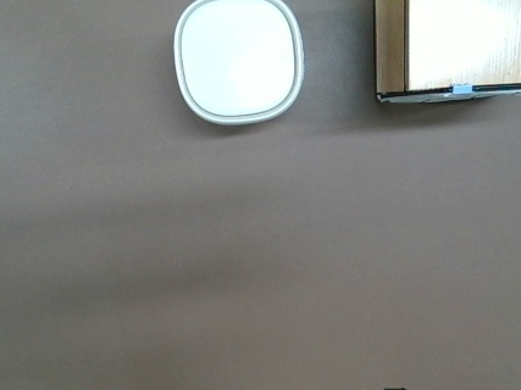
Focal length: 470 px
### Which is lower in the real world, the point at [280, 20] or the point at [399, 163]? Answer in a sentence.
The point at [399, 163] is lower.

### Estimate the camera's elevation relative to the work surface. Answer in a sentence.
It's 64.6 cm up.

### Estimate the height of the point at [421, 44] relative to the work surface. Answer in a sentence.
It's 16.6 cm up.

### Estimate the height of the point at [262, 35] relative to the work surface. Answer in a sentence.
It's 13.8 cm up.

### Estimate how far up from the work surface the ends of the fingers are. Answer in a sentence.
The tips are 50.8 cm up.

